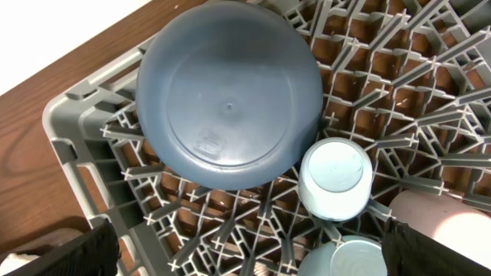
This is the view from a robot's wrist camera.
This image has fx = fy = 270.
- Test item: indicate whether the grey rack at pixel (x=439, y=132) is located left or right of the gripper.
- Right
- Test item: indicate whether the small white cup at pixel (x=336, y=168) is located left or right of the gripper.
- Right
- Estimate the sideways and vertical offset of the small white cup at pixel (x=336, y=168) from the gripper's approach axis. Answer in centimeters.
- 7.5 centimeters to the right, then 3.7 centimeters down
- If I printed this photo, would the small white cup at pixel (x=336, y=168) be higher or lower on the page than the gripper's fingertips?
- Higher
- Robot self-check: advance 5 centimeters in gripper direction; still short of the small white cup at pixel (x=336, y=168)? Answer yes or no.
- Yes
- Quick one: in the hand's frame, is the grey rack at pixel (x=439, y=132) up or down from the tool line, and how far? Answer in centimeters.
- 4.6 centimeters down
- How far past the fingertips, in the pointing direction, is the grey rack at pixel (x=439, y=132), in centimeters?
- Roughly 23.1 centimeters
